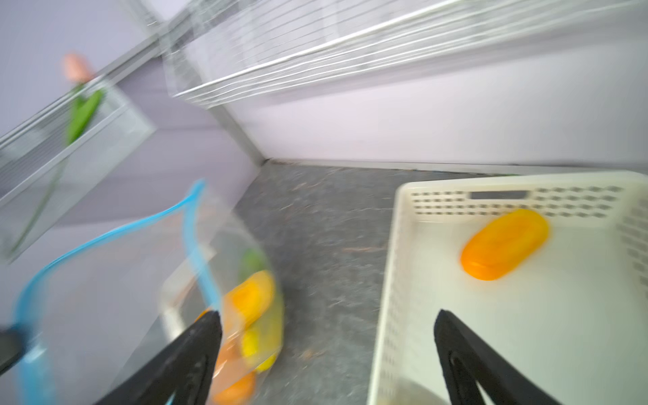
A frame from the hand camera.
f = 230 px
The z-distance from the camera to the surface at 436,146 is 43.2 centimeters.
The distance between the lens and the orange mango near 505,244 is 27.7 centimeters.
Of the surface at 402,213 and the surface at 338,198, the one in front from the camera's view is the surface at 402,213.
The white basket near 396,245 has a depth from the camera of 31.3 centimeters.
